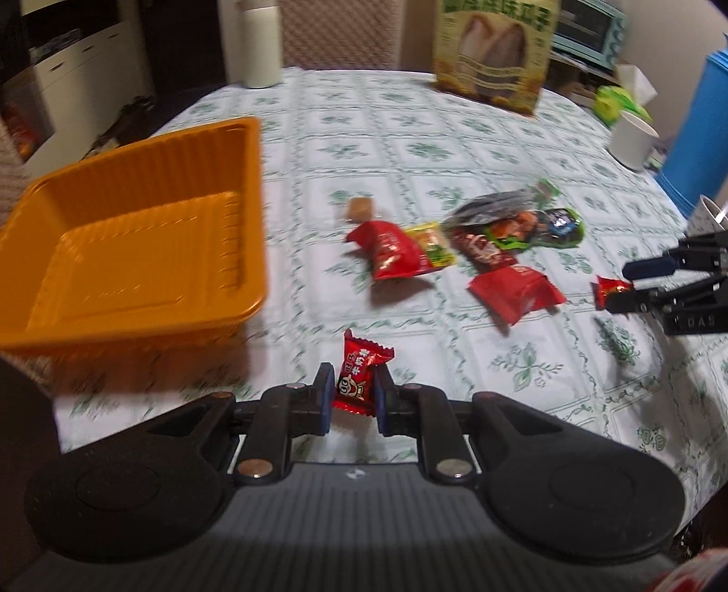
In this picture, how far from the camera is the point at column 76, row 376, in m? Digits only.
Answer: 0.182
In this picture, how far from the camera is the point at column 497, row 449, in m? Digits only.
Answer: 0.069
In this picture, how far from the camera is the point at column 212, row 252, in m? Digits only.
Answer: 0.255
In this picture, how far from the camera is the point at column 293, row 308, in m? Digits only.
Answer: 0.228
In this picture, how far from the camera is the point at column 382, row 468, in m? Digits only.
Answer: 0.061
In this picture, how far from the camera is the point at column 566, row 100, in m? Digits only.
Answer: 0.574
